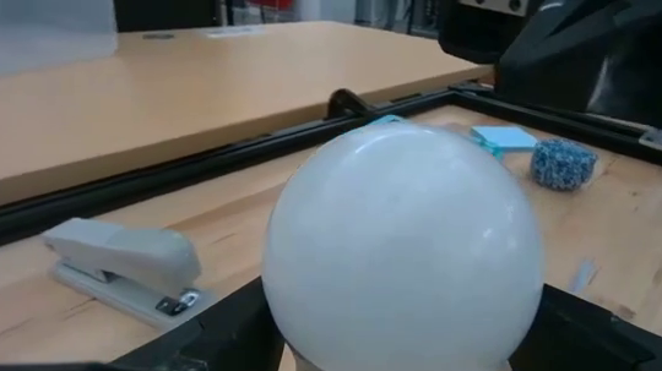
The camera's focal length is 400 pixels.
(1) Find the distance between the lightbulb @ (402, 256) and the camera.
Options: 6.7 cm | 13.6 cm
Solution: 6.7 cm
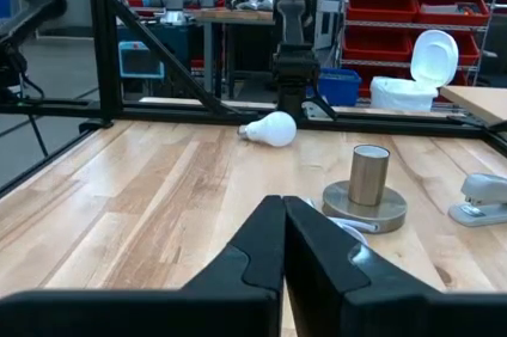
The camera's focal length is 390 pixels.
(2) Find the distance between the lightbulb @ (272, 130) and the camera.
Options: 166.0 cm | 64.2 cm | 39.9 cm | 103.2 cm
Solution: 64.2 cm
